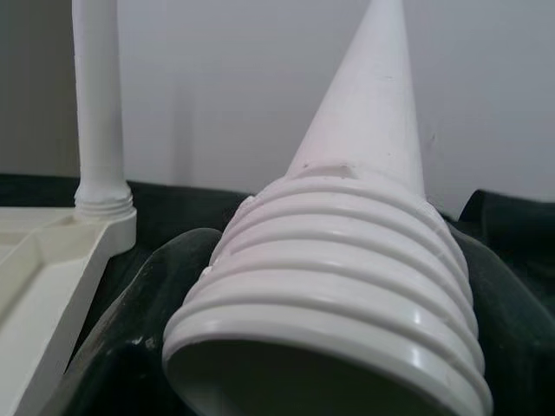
Taking depth into account, the spot at pixel column 88, row 237 and the spot at pixel column 372, row 239 are 11 in apart.
Judging by eye, the spot at pixel column 85, row 207 is 11 in from the camera.
Between the spot at pixel column 85, row 207 and the spot at pixel column 120, row 251, the distance is 2 in.
The spot at pixel column 120, row 251 appears at a camera distance of 12 in.
